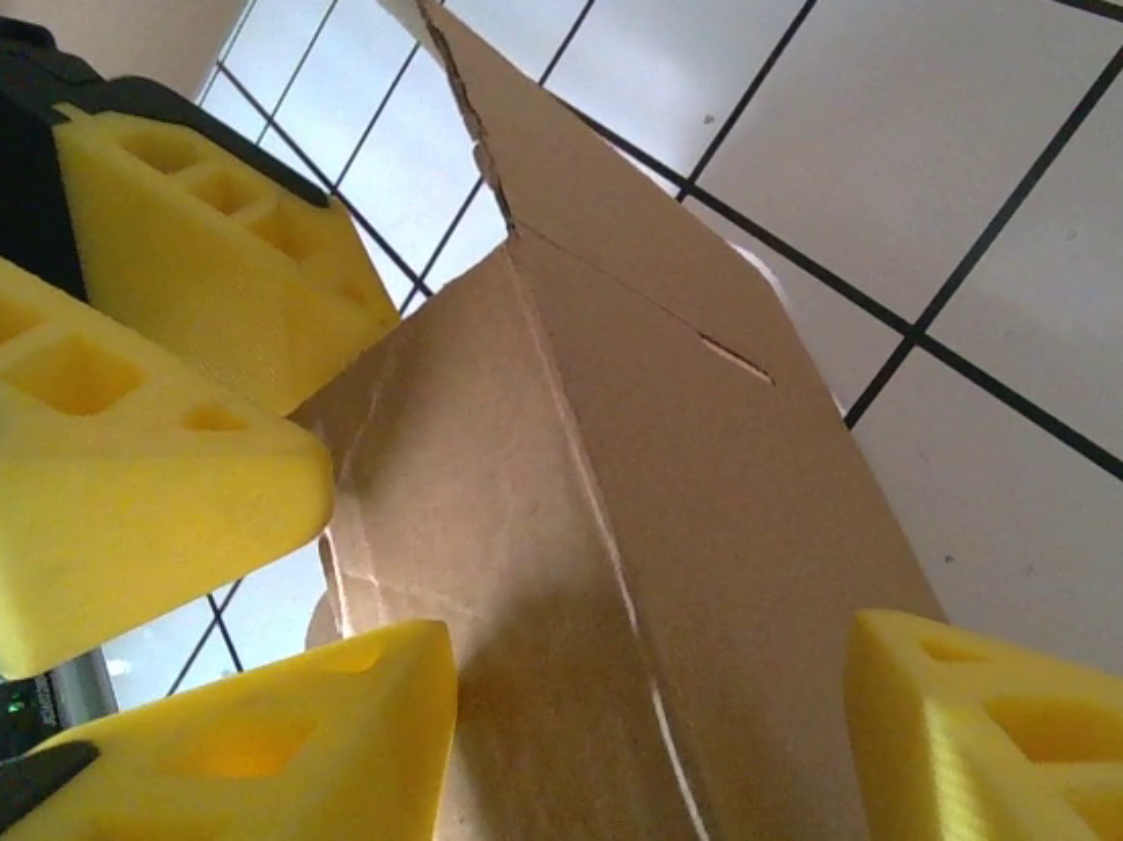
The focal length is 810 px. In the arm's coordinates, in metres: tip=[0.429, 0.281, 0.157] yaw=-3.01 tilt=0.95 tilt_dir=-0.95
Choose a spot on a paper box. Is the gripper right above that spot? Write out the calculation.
Paper box: at (591, 476)
Going straight down, the gripper lands at: (646, 657)
Gap right in the image ≈ 0.001 m
Gap up in the image ≈ 0.019 m
Image right, in the arm's axes = (cos(yaw), sin(yaw)) = (cos(-3.01), sin(-3.01)) = (-0.991, -0.131)
Image up, in the arm's axes = (-sin(yaw), cos(yaw)) = (0.131, -0.991)
Move = gap right * image right + gap up * image up = 0.001 * (-0.991, -0.131) + 0.019 * (0.131, -0.991) = (0.001, -0.019) m
Target = tip + move = (0.429, 0.281) + (0.001, -0.019) = (0.430, 0.262) m
Length of the move = sqrt(0.001^2 + (-0.019)^2) = 0.019 m
Lined up (within 0.02 m)? 0.019 < 0.02, so yes
